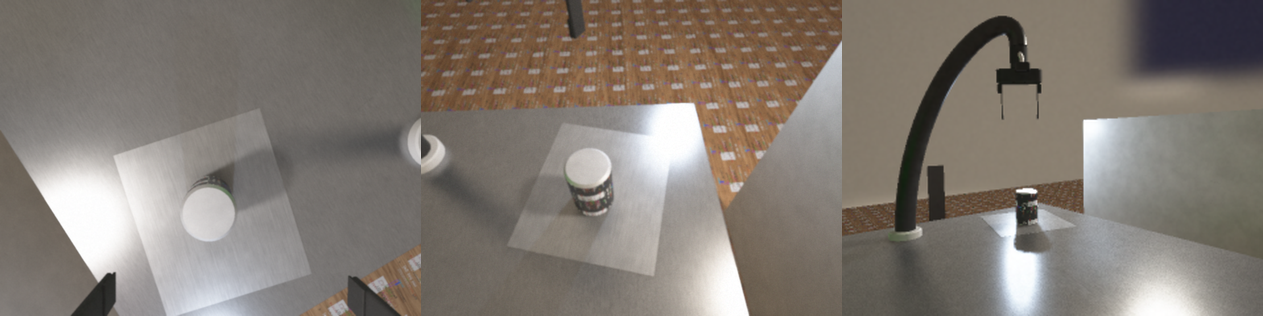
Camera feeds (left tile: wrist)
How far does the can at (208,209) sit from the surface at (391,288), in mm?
Around 1171 millimetres.

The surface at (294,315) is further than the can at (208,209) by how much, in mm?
Depth difference is 116 millimetres.

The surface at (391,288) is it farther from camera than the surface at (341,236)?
Yes

